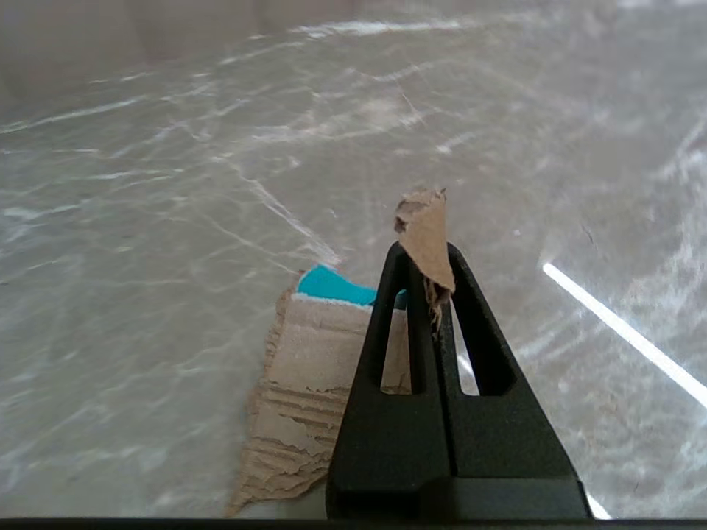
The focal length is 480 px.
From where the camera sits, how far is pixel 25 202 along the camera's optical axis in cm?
28.3

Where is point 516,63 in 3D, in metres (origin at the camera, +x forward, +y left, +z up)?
(0.396, -0.137, 0.169)

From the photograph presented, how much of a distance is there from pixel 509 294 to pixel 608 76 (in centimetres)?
26.1

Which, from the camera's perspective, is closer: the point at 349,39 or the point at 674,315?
the point at 674,315

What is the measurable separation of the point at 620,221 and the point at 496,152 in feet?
0.291

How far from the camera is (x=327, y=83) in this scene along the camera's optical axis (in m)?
0.378

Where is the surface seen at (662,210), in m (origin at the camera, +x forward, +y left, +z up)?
(0.255, -0.172, 0.031)

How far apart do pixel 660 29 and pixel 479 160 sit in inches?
11.90

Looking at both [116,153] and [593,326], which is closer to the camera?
[593,326]

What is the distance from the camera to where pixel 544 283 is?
22.3cm

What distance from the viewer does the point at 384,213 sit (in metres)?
0.264

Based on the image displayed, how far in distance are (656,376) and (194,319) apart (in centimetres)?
19.6

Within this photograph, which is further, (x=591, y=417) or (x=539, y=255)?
(x=539, y=255)

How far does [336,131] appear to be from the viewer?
327 millimetres

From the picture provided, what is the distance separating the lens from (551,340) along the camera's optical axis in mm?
199

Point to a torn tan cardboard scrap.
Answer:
(423, 232)

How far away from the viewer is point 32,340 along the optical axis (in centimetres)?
21.2

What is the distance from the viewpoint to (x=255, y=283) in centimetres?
23.1
